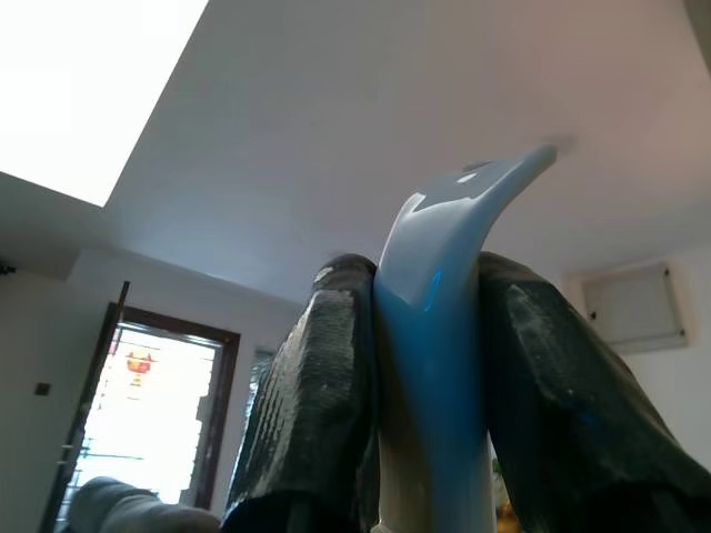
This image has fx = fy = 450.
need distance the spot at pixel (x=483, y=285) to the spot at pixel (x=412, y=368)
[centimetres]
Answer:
2 cm
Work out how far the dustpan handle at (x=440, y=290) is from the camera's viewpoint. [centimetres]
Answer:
7 cm
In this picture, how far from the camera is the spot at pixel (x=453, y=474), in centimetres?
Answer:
8 cm
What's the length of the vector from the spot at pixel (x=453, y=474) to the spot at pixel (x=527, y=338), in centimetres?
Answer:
3 cm
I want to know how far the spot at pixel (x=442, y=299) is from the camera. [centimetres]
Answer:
7 cm
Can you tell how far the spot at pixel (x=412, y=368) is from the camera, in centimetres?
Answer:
7 cm
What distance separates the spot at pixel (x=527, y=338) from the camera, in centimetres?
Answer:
6 cm
